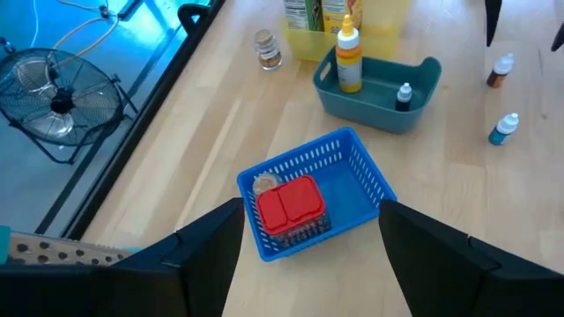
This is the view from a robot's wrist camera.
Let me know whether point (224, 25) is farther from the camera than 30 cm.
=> Yep
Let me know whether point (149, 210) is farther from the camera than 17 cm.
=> Yep
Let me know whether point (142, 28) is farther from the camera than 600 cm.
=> Nope
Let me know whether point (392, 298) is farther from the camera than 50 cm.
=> Nope
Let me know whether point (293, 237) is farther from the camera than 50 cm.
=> Nope
